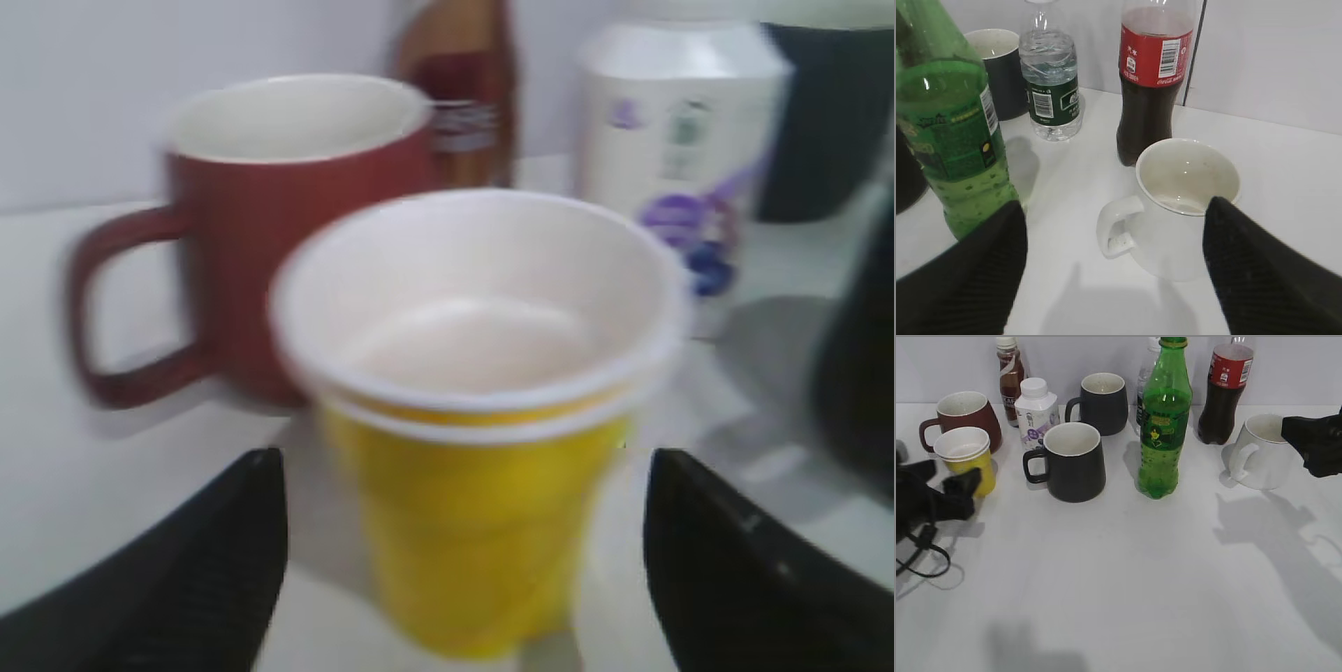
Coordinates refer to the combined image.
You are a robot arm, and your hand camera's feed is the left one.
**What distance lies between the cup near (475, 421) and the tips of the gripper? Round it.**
about 1 inch

